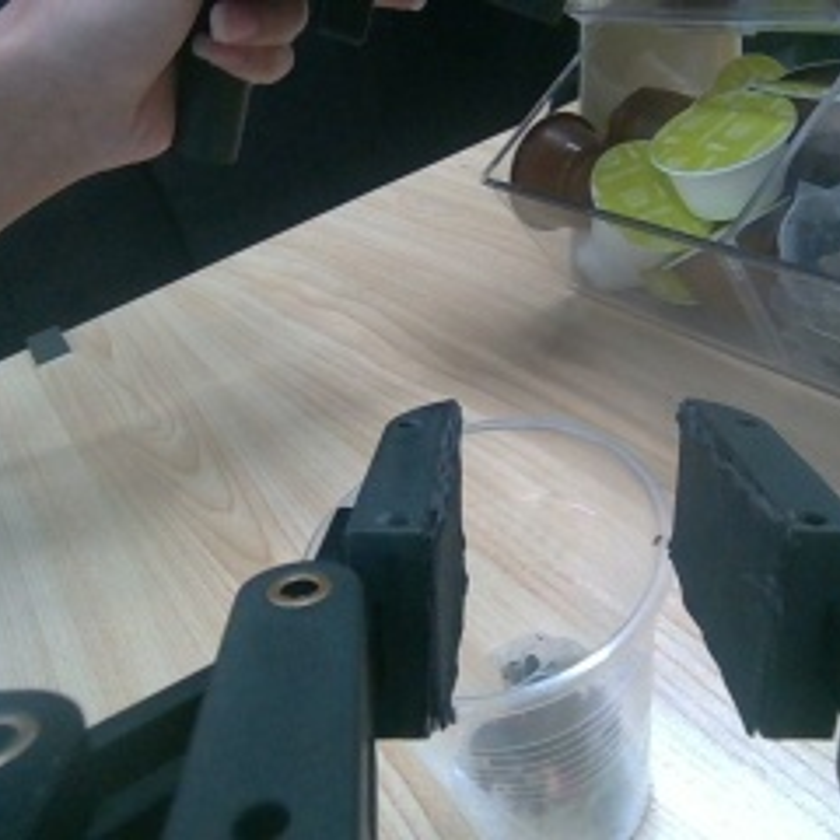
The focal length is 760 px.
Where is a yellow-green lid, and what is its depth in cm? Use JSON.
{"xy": [736, 124], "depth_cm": 28.1}
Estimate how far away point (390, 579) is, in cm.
7.4
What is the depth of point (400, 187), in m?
0.577
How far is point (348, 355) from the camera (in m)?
0.392
